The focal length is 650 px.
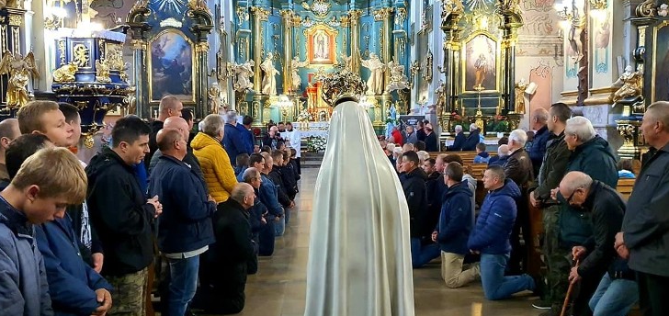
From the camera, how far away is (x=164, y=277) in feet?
16.1

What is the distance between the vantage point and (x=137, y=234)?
392 centimetres

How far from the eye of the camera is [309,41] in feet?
96.6

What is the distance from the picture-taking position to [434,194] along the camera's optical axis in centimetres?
796

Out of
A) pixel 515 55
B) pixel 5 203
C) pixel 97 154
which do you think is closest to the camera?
pixel 5 203

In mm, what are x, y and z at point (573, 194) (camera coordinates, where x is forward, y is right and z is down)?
(4444, 1660, 252)

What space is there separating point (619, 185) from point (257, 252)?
433 centimetres

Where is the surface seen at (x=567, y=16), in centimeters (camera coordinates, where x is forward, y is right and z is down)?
(1430, 518, -313)

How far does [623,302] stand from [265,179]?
5.12 meters

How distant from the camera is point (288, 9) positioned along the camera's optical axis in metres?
29.0

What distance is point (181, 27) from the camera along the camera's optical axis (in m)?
18.5

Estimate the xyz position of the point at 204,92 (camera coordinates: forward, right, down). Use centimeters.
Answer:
(1851, -369, -186)

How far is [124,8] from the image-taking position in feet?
69.8

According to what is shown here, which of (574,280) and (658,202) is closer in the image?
(658,202)

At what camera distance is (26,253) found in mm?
2435

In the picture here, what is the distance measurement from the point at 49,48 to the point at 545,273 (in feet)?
32.7

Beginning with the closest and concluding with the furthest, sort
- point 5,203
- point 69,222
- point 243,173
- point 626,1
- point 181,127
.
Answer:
1. point 5,203
2. point 69,222
3. point 181,127
4. point 243,173
5. point 626,1

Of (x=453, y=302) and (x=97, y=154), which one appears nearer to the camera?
(x=97, y=154)

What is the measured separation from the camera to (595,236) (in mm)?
4404

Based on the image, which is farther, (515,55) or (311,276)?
(515,55)

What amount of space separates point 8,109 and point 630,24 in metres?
10.9

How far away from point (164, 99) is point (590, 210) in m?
4.06

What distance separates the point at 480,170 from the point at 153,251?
6214mm
